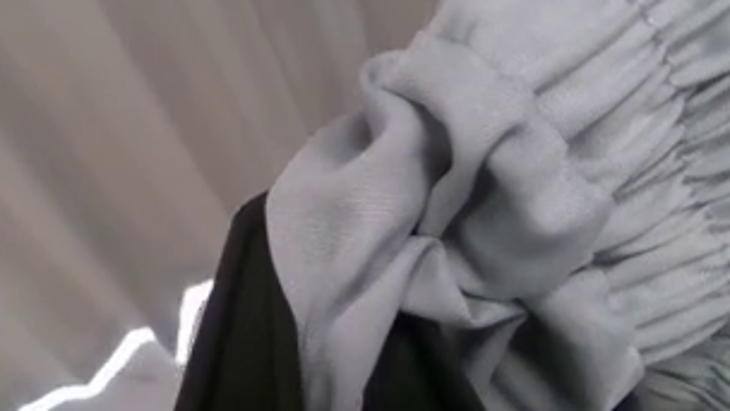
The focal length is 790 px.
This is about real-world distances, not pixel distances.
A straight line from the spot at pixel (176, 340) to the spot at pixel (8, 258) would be 15.6 inches long.
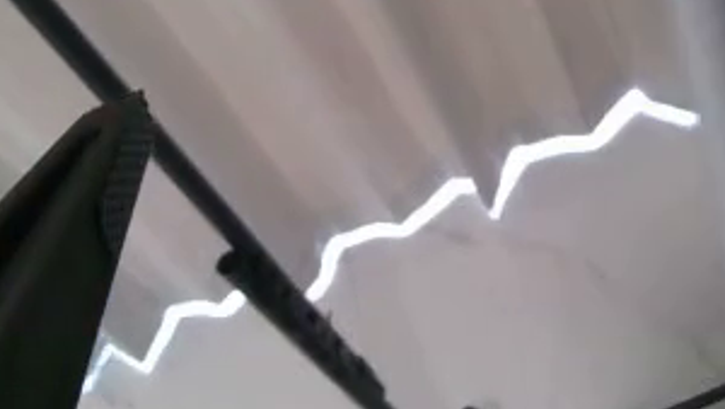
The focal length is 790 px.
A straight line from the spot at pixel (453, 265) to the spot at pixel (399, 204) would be 6.4 inches long.
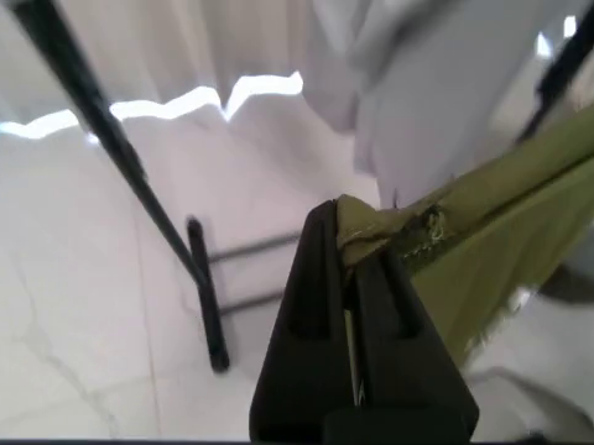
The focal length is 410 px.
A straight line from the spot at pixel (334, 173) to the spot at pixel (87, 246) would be 26.9 inches long.
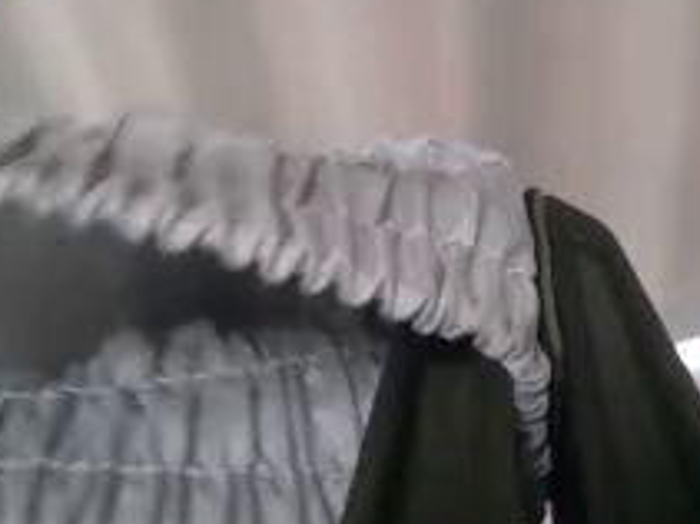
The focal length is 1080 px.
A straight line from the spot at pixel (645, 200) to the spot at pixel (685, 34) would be 9.7 inches long.
